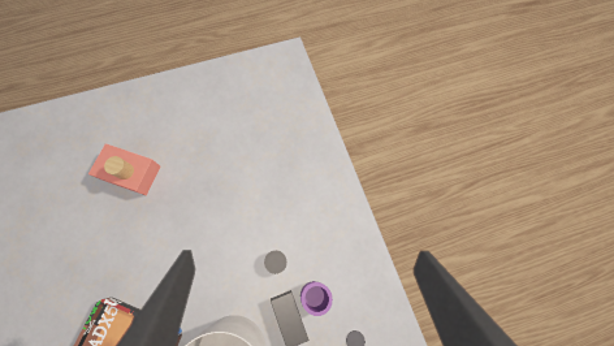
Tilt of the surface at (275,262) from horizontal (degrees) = 0
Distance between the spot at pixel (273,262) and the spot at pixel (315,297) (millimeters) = 75
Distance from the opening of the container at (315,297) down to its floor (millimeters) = 32
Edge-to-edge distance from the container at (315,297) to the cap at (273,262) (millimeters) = 33
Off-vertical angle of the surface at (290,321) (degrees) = 90
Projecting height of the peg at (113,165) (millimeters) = 27
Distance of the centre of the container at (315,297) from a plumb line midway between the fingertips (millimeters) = 63
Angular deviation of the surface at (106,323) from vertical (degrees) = 90
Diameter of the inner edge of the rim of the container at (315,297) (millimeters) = 30
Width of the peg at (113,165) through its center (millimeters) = 24
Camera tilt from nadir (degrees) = 18
